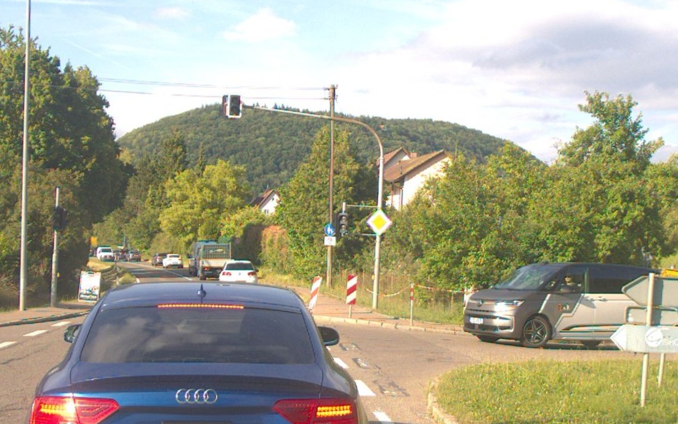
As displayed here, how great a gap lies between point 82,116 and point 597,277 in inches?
2114

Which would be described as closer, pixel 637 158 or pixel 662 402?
pixel 662 402

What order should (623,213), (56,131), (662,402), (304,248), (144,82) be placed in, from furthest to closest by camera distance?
(56,131)
(304,248)
(144,82)
(623,213)
(662,402)

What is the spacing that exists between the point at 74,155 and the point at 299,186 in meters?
21.5

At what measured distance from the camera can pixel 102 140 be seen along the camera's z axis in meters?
71.3

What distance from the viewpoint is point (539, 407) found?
10.3 meters

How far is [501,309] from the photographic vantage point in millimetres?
21999

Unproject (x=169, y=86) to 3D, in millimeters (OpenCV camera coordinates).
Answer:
(-8257, -5819, 48471)

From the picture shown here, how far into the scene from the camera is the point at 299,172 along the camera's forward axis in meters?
57.3

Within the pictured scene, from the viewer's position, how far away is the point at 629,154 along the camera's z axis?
30.0m

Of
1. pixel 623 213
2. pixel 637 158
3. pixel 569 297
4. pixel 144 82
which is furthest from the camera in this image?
pixel 144 82

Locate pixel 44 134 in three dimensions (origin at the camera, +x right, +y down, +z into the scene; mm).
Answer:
(-20034, -5015, 67023)

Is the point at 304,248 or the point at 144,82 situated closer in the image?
the point at 144,82

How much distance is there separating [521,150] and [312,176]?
2636 cm

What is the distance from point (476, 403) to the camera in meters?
10.3

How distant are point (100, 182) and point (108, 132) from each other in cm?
398

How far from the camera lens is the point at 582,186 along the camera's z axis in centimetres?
2875

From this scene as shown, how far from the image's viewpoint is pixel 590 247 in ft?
90.3

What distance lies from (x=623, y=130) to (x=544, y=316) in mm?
8712

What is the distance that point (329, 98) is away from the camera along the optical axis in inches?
2040

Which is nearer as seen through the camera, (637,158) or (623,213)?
(623,213)

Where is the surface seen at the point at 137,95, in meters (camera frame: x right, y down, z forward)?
(-9.71, -5.38, 47.86)

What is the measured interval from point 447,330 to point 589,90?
865 centimetres
